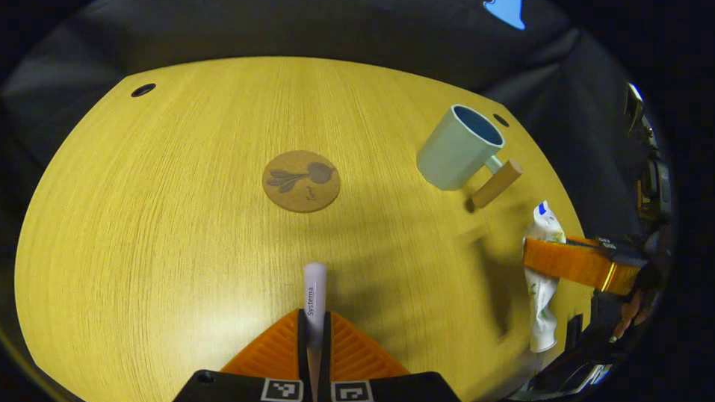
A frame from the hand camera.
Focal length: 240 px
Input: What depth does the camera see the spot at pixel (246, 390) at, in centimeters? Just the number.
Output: 5.0
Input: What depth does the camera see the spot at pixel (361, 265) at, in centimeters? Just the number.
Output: 18.9
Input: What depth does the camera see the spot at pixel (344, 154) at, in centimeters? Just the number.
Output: 25.3
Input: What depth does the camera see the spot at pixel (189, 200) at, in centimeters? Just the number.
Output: 17.3
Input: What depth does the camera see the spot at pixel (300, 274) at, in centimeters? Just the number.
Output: 17.0
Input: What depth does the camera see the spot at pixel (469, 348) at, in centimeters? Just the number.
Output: 17.3
